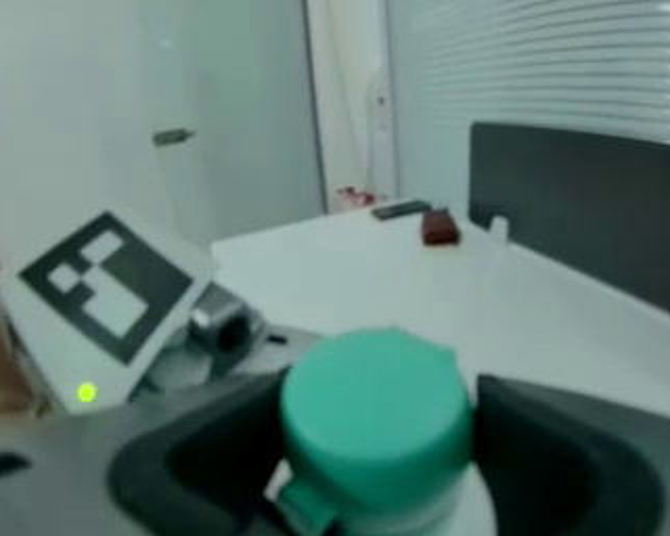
> What is the direct line distance between the point at [488, 49] and the lid at [371, 417], in millimetres?
727
> Need to know the nearer one: the lid at [371, 417] or the point at [488, 49].
lid at [371, 417]
> What's the camera depth reading for the point at [453, 409], in millimetres?
77
> Along the viewing direction, how far away is the point at [281, 19], in millimetres?
1465
> What's the distance to the point at [509, 158] from the camera position, in millimetres?
530
> Tell me how far into the scene the point at [329, 354] sits, measured from the camera. [millimetres]
96
> Find the distance between the point at [210, 34] and the point at [260, 149]. [millimetres]
712
